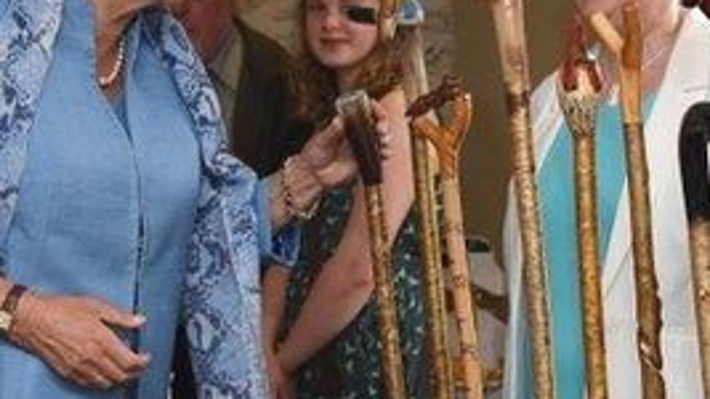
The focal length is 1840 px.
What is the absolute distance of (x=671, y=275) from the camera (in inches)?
81.8

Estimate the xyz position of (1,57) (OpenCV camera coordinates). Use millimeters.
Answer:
(-359, -145, 1915)

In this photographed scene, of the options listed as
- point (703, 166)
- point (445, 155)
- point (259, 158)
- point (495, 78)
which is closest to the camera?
point (703, 166)

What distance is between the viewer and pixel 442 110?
1.84m

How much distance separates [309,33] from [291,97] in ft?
0.94

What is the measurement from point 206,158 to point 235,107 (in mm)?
1664

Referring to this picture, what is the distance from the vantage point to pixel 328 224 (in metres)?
2.58

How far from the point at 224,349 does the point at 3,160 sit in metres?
0.36

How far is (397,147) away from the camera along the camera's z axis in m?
2.49

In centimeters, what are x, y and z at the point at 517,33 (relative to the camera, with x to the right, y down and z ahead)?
(14, -14, 156)

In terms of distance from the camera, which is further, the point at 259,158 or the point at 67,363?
the point at 259,158

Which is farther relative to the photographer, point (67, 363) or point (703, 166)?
point (67, 363)

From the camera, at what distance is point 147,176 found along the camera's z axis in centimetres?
196

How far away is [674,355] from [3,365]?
0.73m

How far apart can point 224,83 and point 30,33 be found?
5.98 ft

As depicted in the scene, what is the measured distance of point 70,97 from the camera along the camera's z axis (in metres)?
1.95

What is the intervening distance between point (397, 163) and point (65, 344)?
2.39 feet

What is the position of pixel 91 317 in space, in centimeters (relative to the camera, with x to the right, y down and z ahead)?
(-26, 12, 188)

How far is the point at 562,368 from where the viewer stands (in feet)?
7.00

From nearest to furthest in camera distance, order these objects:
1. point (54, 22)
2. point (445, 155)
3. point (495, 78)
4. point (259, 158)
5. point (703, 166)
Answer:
point (703, 166) → point (445, 155) → point (54, 22) → point (259, 158) → point (495, 78)

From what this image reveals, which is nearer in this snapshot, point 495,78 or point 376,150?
point 376,150

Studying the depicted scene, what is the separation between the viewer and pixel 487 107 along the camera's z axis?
4.99 meters

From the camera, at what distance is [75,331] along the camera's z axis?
6.11ft
